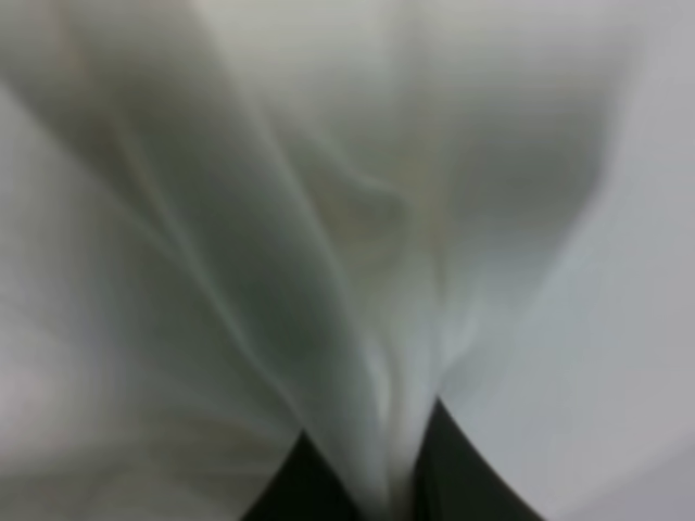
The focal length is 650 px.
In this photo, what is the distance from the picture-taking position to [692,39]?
0.495 feet
